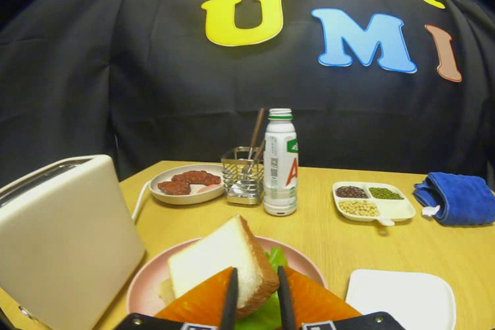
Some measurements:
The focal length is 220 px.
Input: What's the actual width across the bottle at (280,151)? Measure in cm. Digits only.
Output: 5.8
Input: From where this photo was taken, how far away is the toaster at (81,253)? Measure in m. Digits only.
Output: 0.143
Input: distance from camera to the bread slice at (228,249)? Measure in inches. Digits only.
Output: 6.1
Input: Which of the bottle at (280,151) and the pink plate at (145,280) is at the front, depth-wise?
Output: pink plate
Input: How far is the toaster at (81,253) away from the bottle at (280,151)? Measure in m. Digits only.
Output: 0.319
